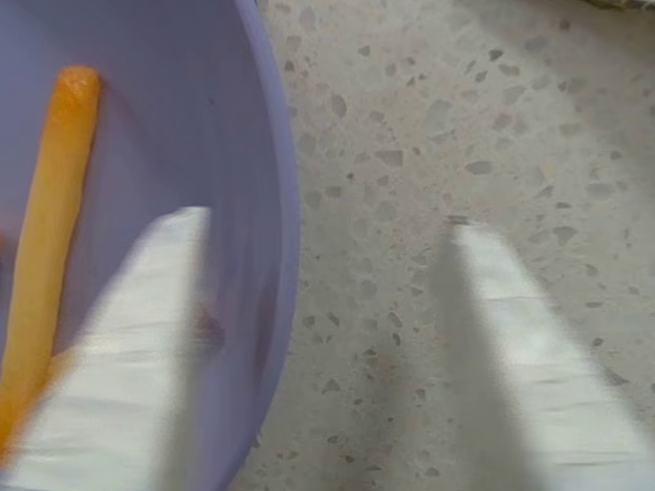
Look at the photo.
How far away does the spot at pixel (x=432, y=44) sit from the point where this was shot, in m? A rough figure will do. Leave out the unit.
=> 0.14
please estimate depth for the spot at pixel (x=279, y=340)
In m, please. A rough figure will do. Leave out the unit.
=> 0.14
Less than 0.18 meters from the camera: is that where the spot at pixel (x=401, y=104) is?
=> Yes
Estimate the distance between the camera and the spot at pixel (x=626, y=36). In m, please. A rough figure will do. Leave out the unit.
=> 0.14
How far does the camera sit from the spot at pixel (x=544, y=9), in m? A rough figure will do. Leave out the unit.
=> 0.14
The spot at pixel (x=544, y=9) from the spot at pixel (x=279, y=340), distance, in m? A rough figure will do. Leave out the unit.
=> 0.08
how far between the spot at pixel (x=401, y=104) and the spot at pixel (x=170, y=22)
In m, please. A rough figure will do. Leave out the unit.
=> 0.05
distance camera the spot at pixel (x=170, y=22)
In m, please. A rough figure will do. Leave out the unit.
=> 0.15
